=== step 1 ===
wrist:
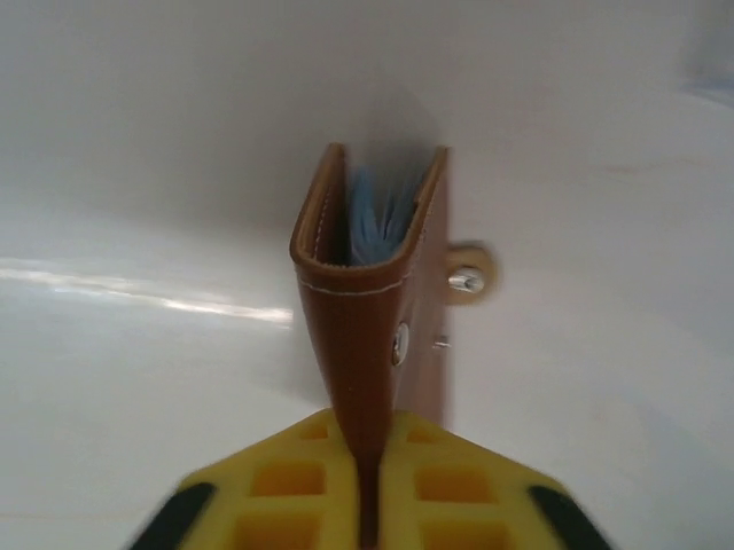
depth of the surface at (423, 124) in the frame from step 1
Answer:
13 cm
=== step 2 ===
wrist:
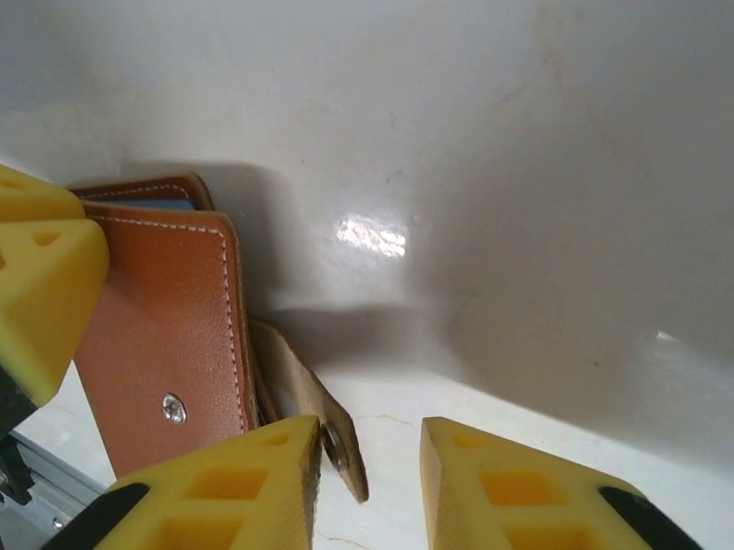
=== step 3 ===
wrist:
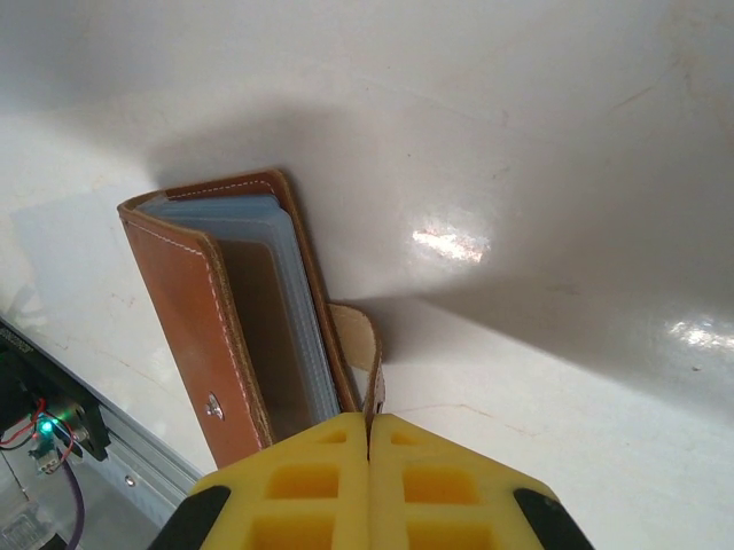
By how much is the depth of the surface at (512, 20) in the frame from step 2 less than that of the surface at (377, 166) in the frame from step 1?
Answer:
7 cm
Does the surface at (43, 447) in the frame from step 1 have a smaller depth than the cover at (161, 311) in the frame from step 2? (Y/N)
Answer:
N
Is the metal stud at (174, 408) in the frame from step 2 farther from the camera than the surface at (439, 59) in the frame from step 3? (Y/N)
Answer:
Y
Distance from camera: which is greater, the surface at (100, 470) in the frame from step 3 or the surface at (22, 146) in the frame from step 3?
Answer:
the surface at (100, 470) in the frame from step 3
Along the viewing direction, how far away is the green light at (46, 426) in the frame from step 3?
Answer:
38 cm
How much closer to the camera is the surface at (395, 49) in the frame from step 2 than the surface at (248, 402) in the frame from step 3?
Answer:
3 cm
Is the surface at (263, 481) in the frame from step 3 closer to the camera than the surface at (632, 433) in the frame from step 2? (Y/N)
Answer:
Y
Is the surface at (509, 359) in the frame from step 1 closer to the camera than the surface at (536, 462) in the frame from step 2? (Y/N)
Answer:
N
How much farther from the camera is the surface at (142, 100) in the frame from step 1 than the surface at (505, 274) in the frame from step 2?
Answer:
3 cm
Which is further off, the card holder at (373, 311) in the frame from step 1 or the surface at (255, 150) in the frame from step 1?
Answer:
the surface at (255, 150) in the frame from step 1
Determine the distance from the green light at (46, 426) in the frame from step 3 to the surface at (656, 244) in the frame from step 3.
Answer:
46 cm
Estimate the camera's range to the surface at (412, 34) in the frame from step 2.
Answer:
7 cm
